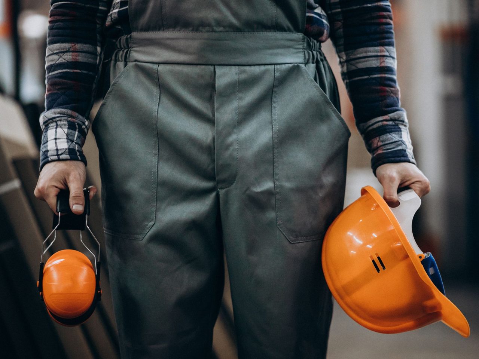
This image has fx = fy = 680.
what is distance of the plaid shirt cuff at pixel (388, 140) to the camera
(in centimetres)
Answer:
About 118.5 cm
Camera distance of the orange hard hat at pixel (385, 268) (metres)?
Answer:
About 1.069 m
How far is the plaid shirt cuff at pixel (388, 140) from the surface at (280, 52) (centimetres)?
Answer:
About 25.1 cm
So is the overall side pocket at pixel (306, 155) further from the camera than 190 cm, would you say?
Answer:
No
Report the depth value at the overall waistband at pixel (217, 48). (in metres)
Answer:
About 1.083 m
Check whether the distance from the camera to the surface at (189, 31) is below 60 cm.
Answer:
No
